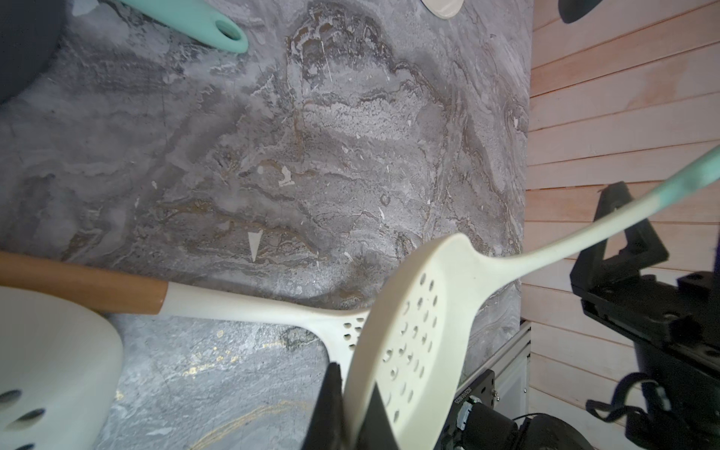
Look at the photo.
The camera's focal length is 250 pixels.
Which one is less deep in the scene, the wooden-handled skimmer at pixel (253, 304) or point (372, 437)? point (372, 437)
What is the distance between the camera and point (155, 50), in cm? 13.1
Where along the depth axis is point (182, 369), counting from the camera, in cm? 14.6
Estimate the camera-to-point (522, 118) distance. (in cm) 47.1
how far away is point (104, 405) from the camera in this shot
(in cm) 12.2
